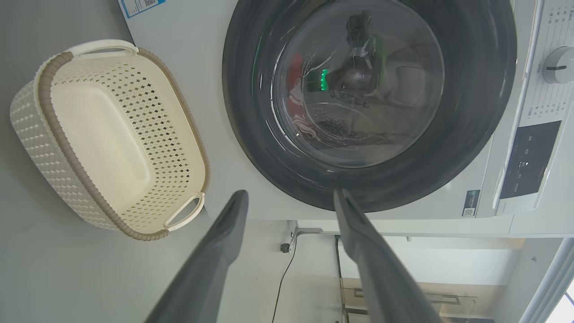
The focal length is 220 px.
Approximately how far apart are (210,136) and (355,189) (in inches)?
12.91

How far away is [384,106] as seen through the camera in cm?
41.9

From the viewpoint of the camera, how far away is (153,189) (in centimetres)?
47.2

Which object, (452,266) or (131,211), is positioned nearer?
(131,211)

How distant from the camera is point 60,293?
333 mm

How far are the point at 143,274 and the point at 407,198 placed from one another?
1.915 ft

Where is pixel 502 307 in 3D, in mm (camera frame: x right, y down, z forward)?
(2433, 1514, 2342)

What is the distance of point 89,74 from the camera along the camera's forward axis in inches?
12.40

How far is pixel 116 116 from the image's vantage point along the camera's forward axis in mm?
411

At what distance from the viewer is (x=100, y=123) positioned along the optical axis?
41.1 centimetres

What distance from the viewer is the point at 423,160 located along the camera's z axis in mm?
395

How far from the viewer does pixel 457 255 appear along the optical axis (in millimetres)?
2412

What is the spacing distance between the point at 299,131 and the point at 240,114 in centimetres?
14.2

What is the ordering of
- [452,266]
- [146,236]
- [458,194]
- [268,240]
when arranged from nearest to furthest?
[146,236]
[458,194]
[268,240]
[452,266]

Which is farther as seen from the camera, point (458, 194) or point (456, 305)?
point (456, 305)

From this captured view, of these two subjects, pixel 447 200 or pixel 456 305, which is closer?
pixel 447 200

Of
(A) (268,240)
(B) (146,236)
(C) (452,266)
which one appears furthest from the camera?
(C) (452,266)

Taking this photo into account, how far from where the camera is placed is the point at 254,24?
0.351 m

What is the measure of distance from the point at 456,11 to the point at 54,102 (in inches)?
24.80

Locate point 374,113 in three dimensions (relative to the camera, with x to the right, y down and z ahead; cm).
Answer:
(17.0, -11.8, 43.1)

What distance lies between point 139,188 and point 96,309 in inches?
9.31

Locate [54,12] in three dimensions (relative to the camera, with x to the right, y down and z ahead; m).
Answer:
(-0.415, -0.288, 0.357)

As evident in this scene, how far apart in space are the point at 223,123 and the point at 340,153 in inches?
10.16
